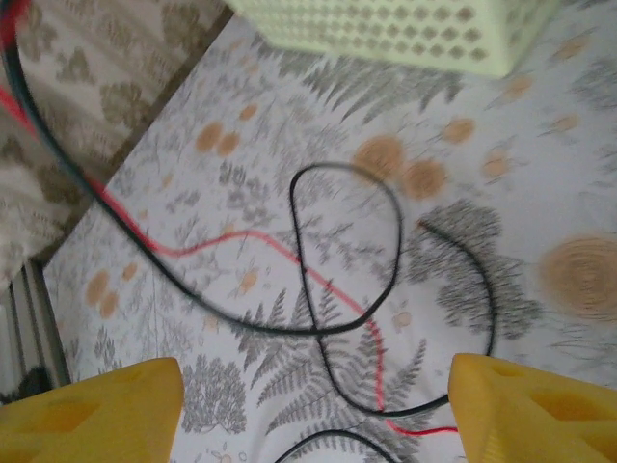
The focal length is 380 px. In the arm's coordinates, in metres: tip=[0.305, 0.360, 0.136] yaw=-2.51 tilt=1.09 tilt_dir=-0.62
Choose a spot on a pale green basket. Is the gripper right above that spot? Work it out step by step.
Pale green basket: pixel (472, 36)
Going straight down, the gripper lands at: (443, 416)
Gap right in the picture ≈ 0.069 m
Gap up in the picture ≈ 0.190 m
Picture right, in the arm's axes = (cos(yaw), sin(yaw)) = (cos(-2.51), sin(-2.51)) = (-0.807, -0.590)
Picture up, in the arm's axes = (-sin(yaw), cos(yaw)) = (0.590, -0.807)
Move = gap right × picture right + gap up × picture up = 0.069 × (-0.807, -0.590) + 0.190 × (0.590, -0.807) = (0.056, -0.194) m
Target = tip + move = (0.305, 0.360) + (0.056, -0.194) = (0.361, 0.166) m
Length of the move = √(0.056² + (-0.194)²) = 0.202 m
Lined up (within 0.02 m)? 0.202 ≥ 0.02, so no
